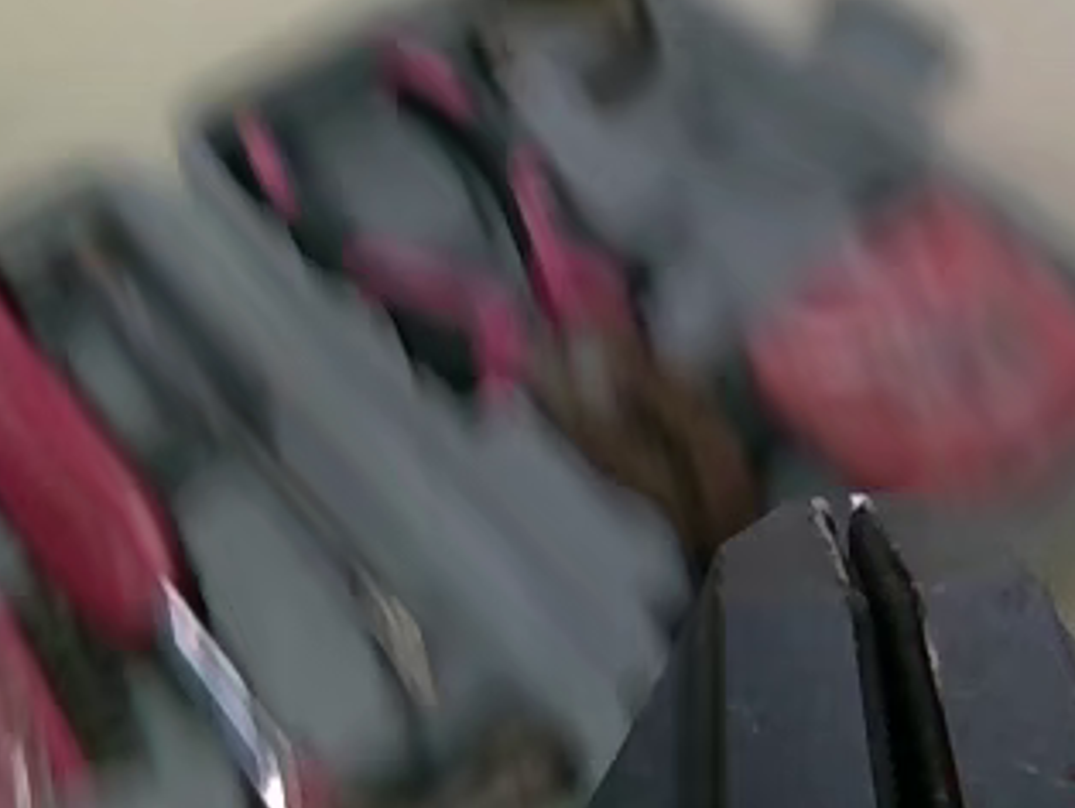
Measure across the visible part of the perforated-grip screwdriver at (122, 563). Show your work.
Real span ≈ 2.1 cm
Edge pixels: (68, 605), (169, 528)
Apparent span = √((169 − 68)² + (605 − 528)²) = 127 px
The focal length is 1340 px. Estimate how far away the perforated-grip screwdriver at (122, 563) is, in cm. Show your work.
Distance from the camera = focal length × real span / apparent span = 1340 × 2.1 / 127 = 22.2 cm
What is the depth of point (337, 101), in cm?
31.2
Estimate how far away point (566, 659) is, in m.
0.218
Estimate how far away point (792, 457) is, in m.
0.244
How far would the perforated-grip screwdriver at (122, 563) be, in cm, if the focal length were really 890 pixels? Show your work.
Distance from the camera = focal length × real span / apparent span = 890 × 2.1 / 127 = 14.7 cm
